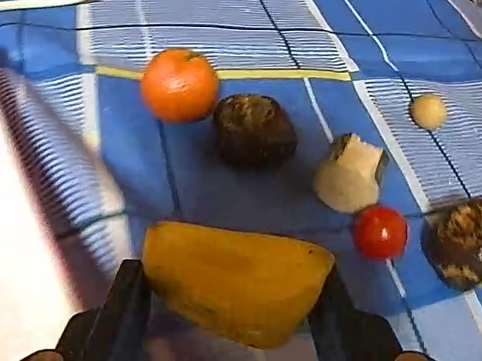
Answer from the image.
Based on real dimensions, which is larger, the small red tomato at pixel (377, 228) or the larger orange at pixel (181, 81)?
the larger orange
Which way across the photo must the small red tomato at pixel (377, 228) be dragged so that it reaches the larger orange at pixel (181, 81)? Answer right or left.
left
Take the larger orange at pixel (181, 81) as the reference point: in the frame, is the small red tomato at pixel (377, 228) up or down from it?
down
